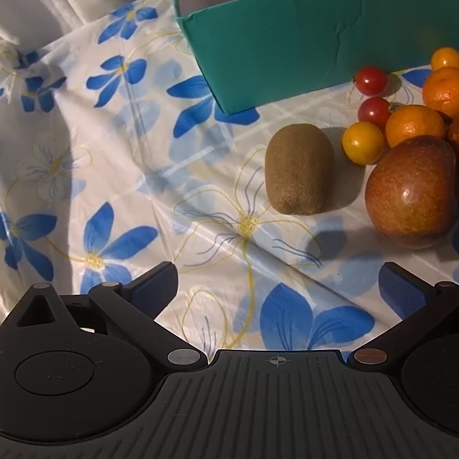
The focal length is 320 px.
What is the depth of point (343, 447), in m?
0.036
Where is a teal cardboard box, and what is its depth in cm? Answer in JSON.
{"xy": [286, 1], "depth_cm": 17.6}
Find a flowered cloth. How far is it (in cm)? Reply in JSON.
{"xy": [91, 160], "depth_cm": 28.1}
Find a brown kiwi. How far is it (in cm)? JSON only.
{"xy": [300, 154], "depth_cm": 19.8}
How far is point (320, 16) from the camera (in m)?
0.191
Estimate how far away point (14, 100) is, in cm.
28.9
